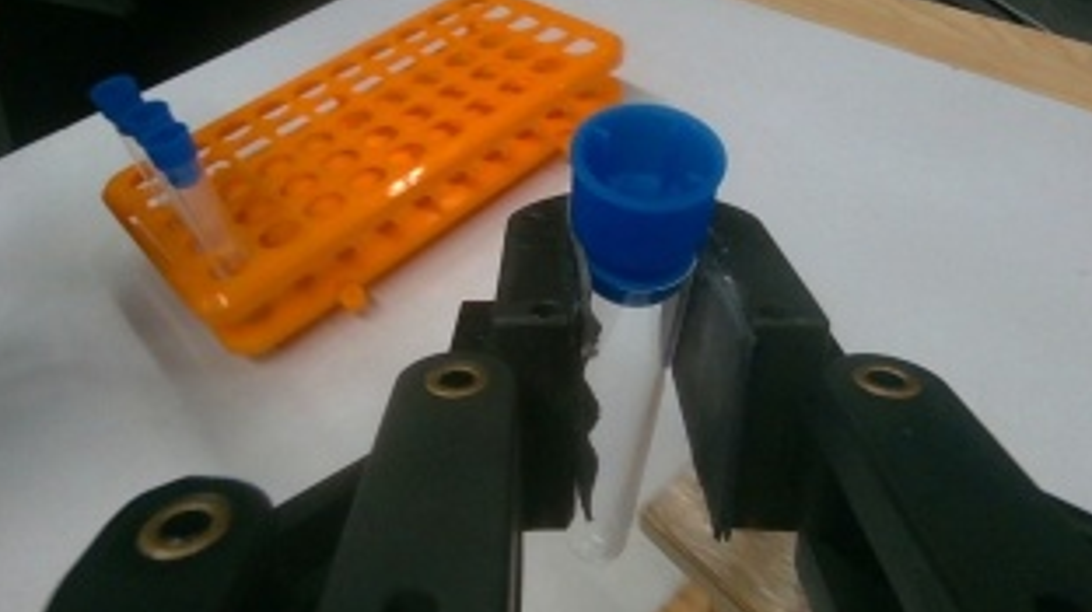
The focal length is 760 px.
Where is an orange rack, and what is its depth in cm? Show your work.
Pixel: (376, 148)
Edge pixels: (171, 278), (613, 38)
Size in pixels = sqrt((613 - 171)^2 + (278 - 38)^2) = 503 px
Real size: about 23.6 cm
Depth = focal length * real size / size in pixels = 760 * 23.6 / 503 = 35.7 cm
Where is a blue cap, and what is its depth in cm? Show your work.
Pixel: (649, 152)
Edge pixels: (572, 202), (712, 202)
Size in pixels = 712 - 572 = 140 px
Real size: about 1.3 cm
Depth = focal length * real size / size in pixels = 760 * 1.3 / 140 = 7.1 cm
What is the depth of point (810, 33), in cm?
46.3
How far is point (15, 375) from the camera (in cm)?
34.2
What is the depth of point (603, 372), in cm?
8.9
